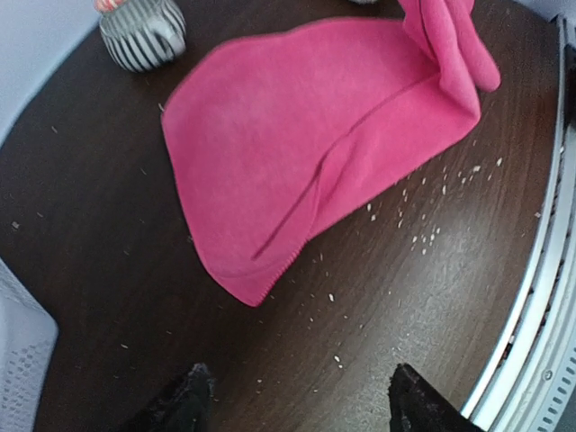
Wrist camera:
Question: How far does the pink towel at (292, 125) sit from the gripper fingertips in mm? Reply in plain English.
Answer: 239 mm away.

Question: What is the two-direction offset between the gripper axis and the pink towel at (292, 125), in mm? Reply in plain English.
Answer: Move the gripper 6 mm to the left and 58 mm up.

